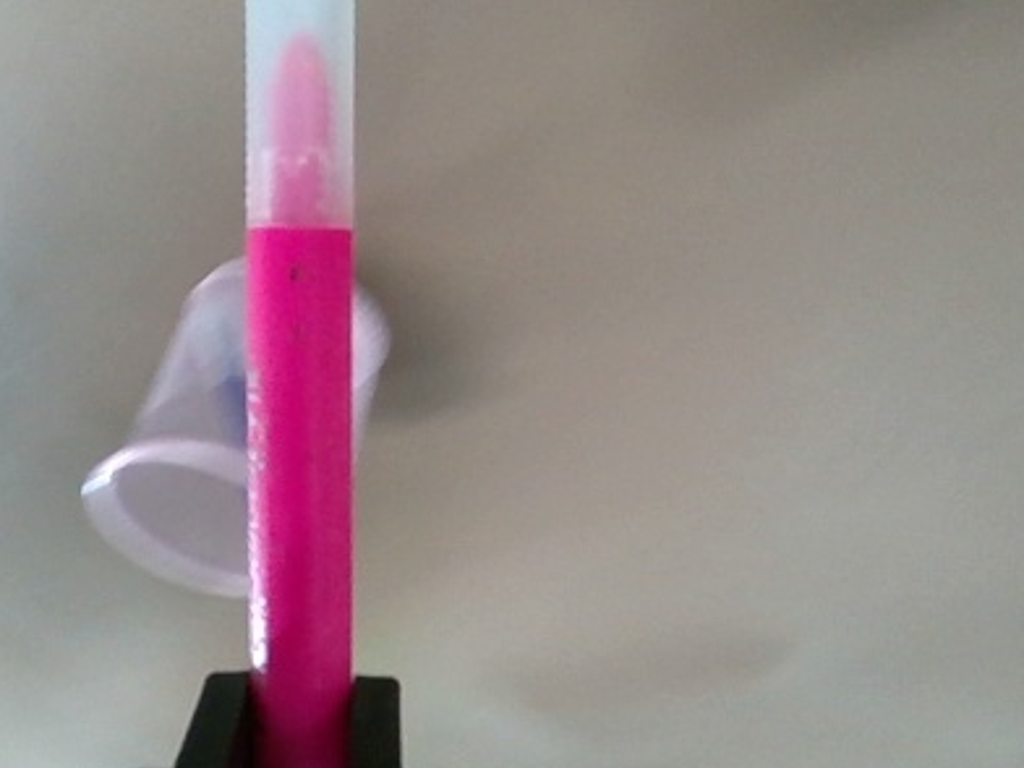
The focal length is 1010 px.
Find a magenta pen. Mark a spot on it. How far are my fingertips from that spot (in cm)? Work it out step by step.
Where the fingertips would meet: pixel (308, 737), depth ~ 16.4 cm
Magenta pen: pixel (301, 1), depth ~ 13.5 cm
Forward = object depth - fingertip depth = 13.5 - 16.4 = -2.9 cm
Right of the fingertips ~ 0.1 cm
Down from the fingertips ~ -10.9 cm
Straight-line distance = sqrt(forward**2 + right**2 + down**2) = sqrt((-2.9)**2 + 0.1**2 + (-10.9)**2) = 11.3 cm
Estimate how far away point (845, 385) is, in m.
0.38
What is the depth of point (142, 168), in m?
0.37
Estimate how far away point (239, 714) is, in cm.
14.5
